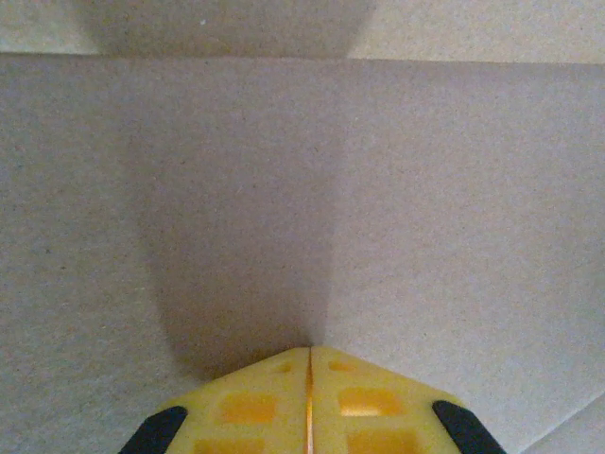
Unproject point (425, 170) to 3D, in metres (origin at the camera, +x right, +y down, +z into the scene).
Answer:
(0.033, -0.015, 0.098)

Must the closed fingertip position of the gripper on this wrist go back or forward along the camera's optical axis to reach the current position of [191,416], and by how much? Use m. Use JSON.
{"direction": "back", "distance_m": 0.032}

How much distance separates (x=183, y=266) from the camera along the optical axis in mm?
74

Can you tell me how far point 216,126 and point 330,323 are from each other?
0.179ft

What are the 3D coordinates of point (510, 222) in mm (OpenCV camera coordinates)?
(68, -1, 121)

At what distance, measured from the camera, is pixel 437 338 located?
0.378 feet

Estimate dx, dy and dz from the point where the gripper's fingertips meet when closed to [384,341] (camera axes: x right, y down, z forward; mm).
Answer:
(21, -2, 11)

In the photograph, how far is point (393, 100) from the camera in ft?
0.29

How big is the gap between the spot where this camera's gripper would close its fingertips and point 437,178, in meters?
0.06

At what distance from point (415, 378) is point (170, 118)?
101mm

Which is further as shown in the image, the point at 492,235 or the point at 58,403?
the point at 492,235

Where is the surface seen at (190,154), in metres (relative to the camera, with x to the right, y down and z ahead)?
(-0.021, -0.013, 0.070)

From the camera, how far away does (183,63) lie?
0.07 m

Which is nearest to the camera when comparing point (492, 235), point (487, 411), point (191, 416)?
point (191, 416)

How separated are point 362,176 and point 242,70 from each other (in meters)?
0.04

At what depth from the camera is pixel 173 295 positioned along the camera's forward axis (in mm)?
74

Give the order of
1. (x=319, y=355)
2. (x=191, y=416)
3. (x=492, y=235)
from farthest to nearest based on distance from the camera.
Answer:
(x=492, y=235)
(x=319, y=355)
(x=191, y=416)

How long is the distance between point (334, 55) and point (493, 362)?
4.70 inches

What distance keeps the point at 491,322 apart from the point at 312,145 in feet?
0.30

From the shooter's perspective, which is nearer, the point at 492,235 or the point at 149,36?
the point at 149,36

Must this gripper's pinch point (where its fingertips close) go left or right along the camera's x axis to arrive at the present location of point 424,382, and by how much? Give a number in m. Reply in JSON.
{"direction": "right", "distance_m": 0.037}

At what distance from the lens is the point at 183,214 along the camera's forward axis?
2.81 inches

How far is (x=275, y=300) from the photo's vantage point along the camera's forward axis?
0.279ft

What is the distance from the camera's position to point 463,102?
100 mm

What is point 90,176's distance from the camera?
0.206 feet

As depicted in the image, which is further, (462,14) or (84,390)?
(462,14)

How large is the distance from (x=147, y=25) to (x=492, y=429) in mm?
172
